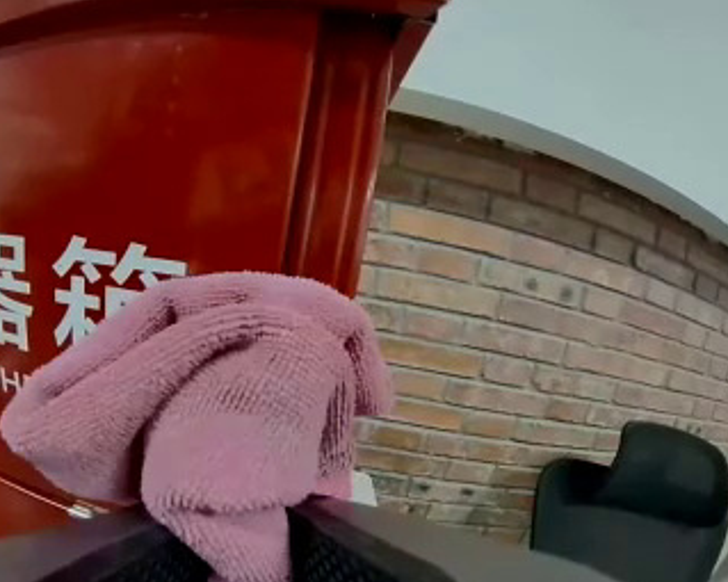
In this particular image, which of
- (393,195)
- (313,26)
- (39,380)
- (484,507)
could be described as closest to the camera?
(39,380)

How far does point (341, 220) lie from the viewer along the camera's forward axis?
96 mm

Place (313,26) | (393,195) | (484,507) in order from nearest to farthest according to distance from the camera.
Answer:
(313,26) < (393,195) < (484,507)

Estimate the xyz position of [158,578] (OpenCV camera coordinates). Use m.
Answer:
(-0.041, 0.064, 0.052)

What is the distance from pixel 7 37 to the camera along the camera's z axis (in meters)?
0.063

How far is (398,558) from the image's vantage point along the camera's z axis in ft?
0.202

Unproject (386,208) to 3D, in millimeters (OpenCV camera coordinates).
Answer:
(42, -142, 614)

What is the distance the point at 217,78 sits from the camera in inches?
3.17

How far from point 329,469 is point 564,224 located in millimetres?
723

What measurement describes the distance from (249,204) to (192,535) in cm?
8.2

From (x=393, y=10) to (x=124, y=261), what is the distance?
0.330 ft

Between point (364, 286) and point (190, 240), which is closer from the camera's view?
point (190, 240)

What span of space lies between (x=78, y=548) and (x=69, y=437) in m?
0.026

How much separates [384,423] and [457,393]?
153 mm

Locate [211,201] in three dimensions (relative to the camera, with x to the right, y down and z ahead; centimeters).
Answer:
(-4.0, -2.5, 8.6)

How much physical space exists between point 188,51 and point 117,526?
0.125 m

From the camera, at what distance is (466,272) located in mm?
648

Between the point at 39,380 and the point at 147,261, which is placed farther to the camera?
the point at 147,261

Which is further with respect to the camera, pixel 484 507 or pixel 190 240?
pixel 484 507

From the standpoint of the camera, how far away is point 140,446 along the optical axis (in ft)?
0.216

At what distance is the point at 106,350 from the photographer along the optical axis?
68 millimetres

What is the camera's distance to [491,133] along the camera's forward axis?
1.856 ft

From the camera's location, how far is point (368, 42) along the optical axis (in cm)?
8.9
